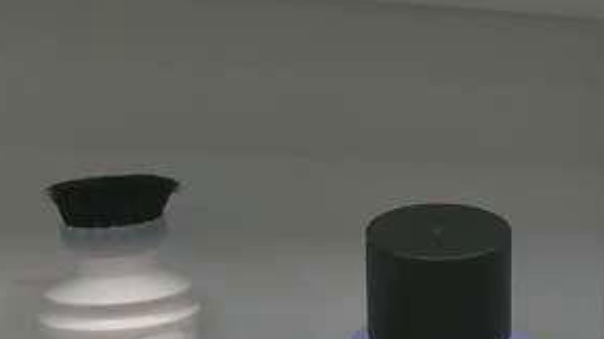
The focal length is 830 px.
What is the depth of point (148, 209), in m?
0.208
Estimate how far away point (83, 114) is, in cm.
25.5
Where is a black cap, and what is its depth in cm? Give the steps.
Pixel: (110, 201)
Edge pixels: (56, 204), (167, 198)
Size in the image = √((167 - 56)² + (204 - 198)²) = 111 px
True size ≈ 2.7 cm
Depth = focal length × true size / size in the image = 830 × 2.7 / 111 = 20.2 cm
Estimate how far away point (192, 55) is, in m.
0.262
